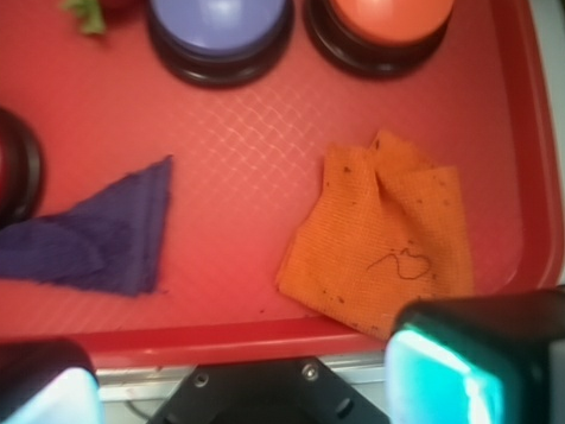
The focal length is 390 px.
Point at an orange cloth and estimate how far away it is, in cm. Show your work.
Location: (379, 246)
Edge pixels: (315, 207), (472, 272)
Apparent span = sqrt((472 - 315)^2 + (272 - 207)^2) = 170 px
Physical span ≈ 8.5 cm
Distance = focal length * physical span / apparent span = 390 * 8.5 / 170 = 19.5 cm
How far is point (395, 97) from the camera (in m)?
0.23
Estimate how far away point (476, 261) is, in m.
0.23
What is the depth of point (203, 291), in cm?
22.6
